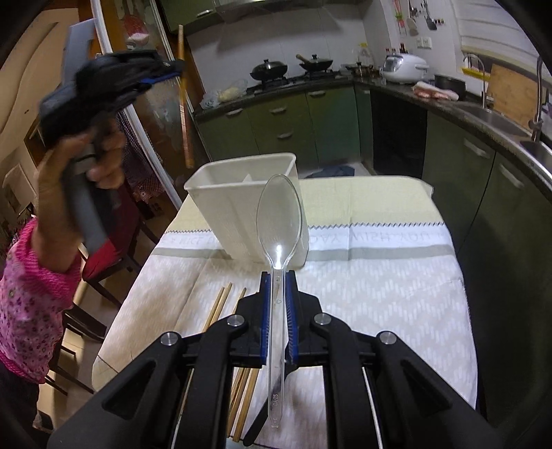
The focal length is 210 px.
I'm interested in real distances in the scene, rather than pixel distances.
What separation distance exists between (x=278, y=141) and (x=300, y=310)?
1.729m

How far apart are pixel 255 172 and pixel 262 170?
0.038 feet

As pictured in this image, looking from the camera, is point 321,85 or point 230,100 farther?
point 230,100

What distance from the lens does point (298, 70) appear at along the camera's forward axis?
64.42 inches

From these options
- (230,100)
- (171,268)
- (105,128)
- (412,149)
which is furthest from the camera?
(230,100)

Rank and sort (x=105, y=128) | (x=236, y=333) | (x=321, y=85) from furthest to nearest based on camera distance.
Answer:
1. (x=321, y=85)
2. (x=105, y=128)
3. (x=236, y=333)

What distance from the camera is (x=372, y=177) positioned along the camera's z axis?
437 mm

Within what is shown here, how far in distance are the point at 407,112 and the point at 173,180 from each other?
132.7 centimetres

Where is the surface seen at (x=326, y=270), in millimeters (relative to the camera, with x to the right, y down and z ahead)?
(77, 62, 304)

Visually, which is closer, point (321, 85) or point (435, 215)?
point (435, 215)

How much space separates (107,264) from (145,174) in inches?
23.05

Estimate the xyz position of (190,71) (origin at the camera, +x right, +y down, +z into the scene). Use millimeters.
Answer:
(-778, -1455, 1464)

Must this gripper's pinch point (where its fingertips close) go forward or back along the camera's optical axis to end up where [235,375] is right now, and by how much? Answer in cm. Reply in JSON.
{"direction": "forward", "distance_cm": 8.9}

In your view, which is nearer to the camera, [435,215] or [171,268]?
[435,215]

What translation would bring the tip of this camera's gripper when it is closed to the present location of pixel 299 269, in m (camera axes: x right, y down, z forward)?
(0.037, 0.027, 0.188)

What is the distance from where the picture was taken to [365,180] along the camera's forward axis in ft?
1.431

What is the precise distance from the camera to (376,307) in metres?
0.241

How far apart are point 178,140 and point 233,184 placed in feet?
4.227

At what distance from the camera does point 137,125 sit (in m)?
0.782

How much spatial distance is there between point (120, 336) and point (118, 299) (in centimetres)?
145.2

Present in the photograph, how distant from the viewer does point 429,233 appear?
292 mm

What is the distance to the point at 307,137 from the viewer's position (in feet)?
5.343

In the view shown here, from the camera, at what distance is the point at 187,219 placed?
0.505 meters

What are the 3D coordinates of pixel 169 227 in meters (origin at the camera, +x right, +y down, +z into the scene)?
(-0.271, -0.002, 0.502)

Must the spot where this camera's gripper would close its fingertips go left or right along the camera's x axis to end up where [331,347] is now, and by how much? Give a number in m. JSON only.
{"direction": "right", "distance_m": 0.018}

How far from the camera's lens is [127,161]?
3.374ft

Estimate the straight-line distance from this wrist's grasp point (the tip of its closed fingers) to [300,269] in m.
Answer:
0.193
